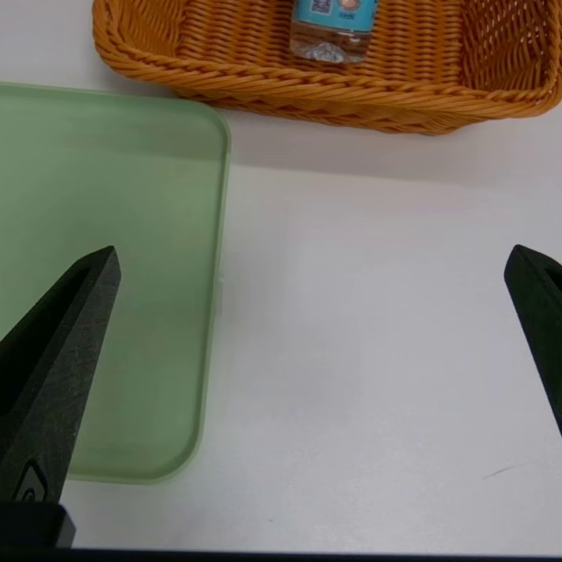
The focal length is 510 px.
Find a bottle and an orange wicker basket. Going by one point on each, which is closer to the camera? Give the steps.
Bottle: at (323, 33), depth ≈ 34.7 cm
Orange wicker basket: at (462, 67), depth ≈ 39.6 cm
Compare the depths: 34.7 < 39.6
Closer: bottle
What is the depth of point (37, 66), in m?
0.39
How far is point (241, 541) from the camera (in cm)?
31.4
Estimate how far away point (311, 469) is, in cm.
32.8
